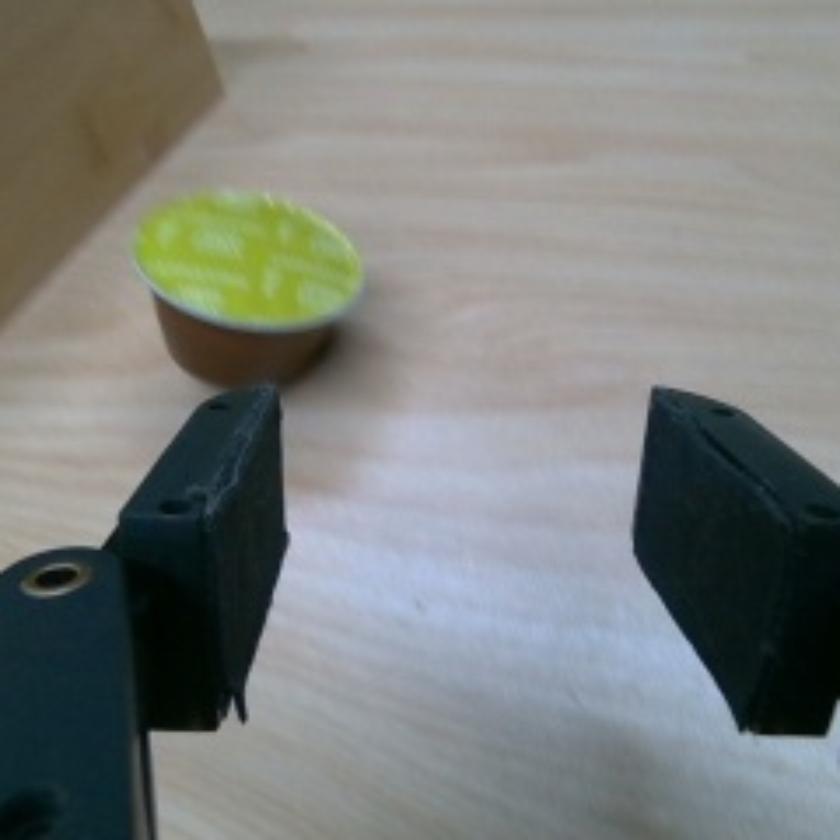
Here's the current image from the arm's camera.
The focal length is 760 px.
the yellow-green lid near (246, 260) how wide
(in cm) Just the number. 5.1
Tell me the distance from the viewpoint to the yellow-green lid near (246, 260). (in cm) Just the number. 17.3
